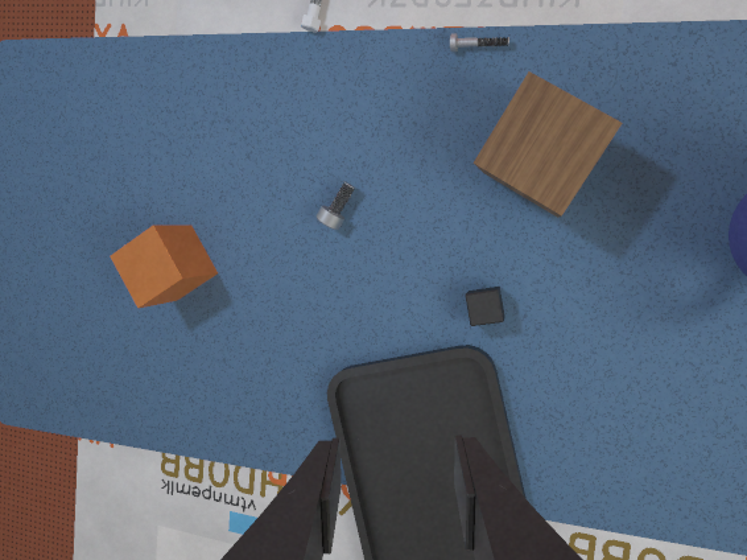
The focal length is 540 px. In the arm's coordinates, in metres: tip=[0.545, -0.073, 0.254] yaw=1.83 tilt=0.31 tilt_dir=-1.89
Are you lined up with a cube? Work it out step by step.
Cube: at (485, 307)
Going straight down, the gripper lands at: (493, 301)
Offset right in the image ≈ -0.005 m
Offset up in the image ≈ -0.004 m
Image right, in the arm's axes = (cos(yaw), sin(yaw)) = (cos(1.83), sin(1.83)) = (-0.256, 0.967)
Image up, in the arm's axes = (-sin(yaw), cos(yaw)) = (-0.967, -0.256)
Move = offset right * image right + offset up * image up = -0.005 * (-0.256, 0.967) + (-0.004) * (-0.967, -0.256) = (0.005, -0.004) m
Target = tip + move = (0.545, -0.073) + (0.005, -0.004) = (0.550, -0.077) m
Length of the move = sqrt(0.005^2 + (-0.004)^2) = 0.006 m
Lined up (within 0.02 m)? 0.006 < 0.02, so yes
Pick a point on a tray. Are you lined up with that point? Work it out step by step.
Tray: at (413, 455)
Going straight down, the gripper lands at: (493, 301)
Offset right in the image ≈ -0.059 m
Offset up in the image ≈ -0.117 m
Image right, in the arm's axes = (cos(yaw), sin(yaw)) = (cos(1.83), sin(1.83)) = (-0.256, 0.967)
Image up, in the arm's axes = (-sin(yaw), cos(yaw)) = (-0.967, -0.256)
Move = offset right * image right + offset up * image up = -0.059 * (-0.256, 0.967) + (-0.117) * (-0.967, -0.256) = (0.128, -0.027) m
Target = tip + move = (0.545, -0.073) + (0.128, -0.027) = (0.673, -0.100) m
Length of the move = sqrt(0.128^2 + (-0.027)^2) = 0.131 m
Lined up (within 0.02 m)? 0.131 >= 0.02, so no
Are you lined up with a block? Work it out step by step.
Block: at (545, 144)
Going straight down, the gripper lands at: (493, 301)
Offset right in the image ≈ 0.032 m
Offset up in the image ≈ 0.095 m
Image right, in the arm's axes = (cos(yaw), sin(yaw)) = (cos(1.83), sin(1.83)) = (-0.256, 0.967)
Image up, in the arm's axes = (-sin(yaw), cos(yaw)) = (-0.967, -0.256)
Move = offset right * image right + offset up * image up = 0.032 * (-0.256, 0.967) + 0.095 * (-0.967, -0.256) = (-0.100, 0.007) m
Target = tip + move = (0.545, -0.073) + (-0.100, 0.007) = (0.445, -0.066) m
Length of the move = sqrt((-0.100)^2 + 0.007^2) = 0.100 m
Lined up (within 0.02 m)? 0.100 >= 0.02, so no
